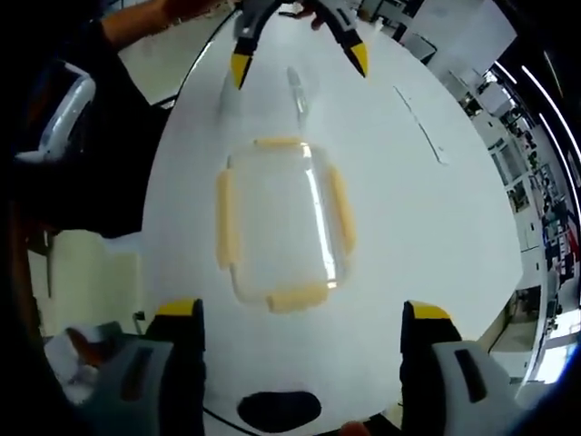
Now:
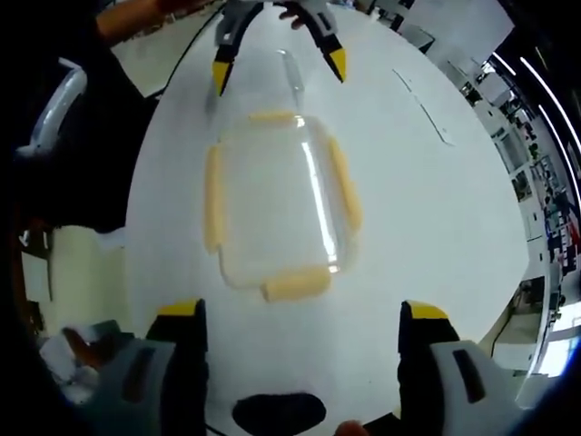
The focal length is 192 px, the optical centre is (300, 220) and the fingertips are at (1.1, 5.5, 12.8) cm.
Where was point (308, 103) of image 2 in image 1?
[311, 128]
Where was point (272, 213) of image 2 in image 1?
[279, 236]
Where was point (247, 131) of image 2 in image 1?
[254, 155]
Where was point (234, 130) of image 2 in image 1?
[242, 153]
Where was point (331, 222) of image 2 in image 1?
[330, 245]
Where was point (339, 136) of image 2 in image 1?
[341, 164]
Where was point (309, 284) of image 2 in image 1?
[309, 298]
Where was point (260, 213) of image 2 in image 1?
[267, 235]
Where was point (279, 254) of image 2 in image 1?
[283, 272]
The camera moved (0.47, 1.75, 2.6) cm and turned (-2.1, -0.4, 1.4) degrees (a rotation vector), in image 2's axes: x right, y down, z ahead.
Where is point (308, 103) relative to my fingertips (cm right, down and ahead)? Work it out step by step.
Match in image 1: (311, 128)
Lens distortion: too large to triangulate
Estimated depth ≈ 25.5 cm
Right of the camera ≈ 1.2 cm
Down from the camera ≈ -18.1 cm
Offset = (right, down, depth) − fingertips = (1.2, -18.1, 25.5) − (1.1, 5.5, 12.8) = (0.1, -23.6, 12.7) cm
Between the fingers? no
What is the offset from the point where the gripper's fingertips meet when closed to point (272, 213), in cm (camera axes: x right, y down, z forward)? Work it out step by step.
Match in image 1: (279, 236)
Lens distortion: too large to triangulate
Estimated depth ≈ 19.4 cm
Right of the camera = (x − centre x) × depth / focal length = (272 − 300) × 19.4 / 192 = -2.8 cm
Down from the camera = (y − centre y) × depth / focal length = (213 − 220) × 19.4 / 192 = -0.7 cm
Offset = (right, down, depth) − fingertips = (-2.8, -0.7, 19.4) − (1.1, 5.5, 12.8) = (-3.9, -6.2, 6.6) cm
Between the fingers? no
